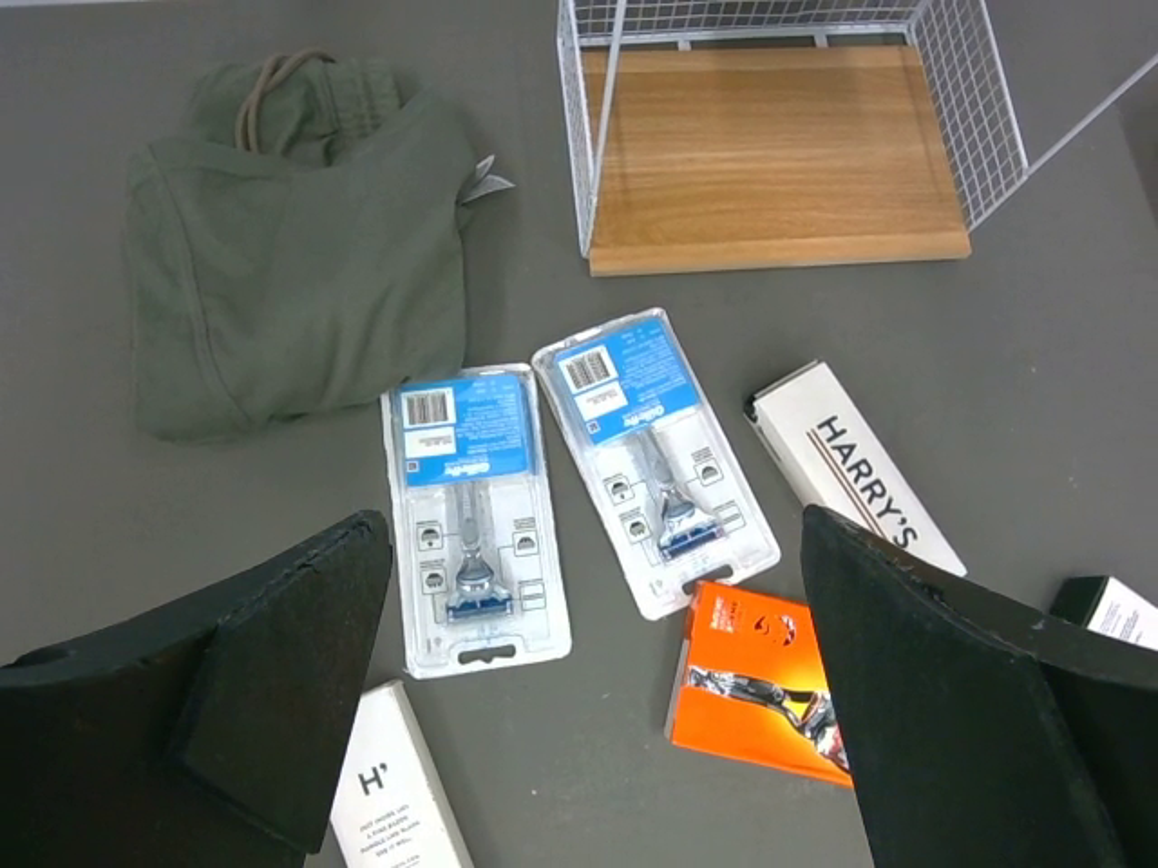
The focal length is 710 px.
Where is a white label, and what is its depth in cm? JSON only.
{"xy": [431, 442], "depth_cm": 45.9}
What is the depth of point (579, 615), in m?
0.458
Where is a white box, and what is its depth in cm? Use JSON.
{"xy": [835, 462], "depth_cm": 46.0}
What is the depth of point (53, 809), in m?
0.061
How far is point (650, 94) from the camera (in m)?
0.546
